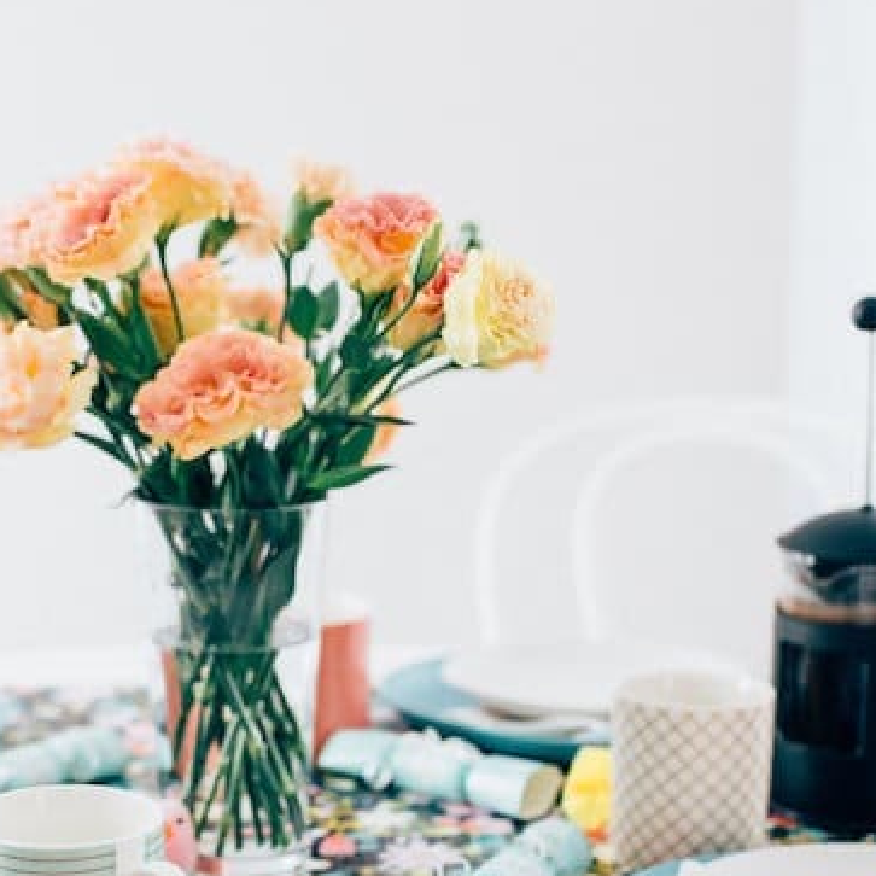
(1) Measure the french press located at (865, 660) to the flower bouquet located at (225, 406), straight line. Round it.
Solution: Approximately 40 centimeters.
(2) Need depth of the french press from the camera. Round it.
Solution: I'd estimate 161 centimeters.
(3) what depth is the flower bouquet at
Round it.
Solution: Somewhere near 146 centimeters.
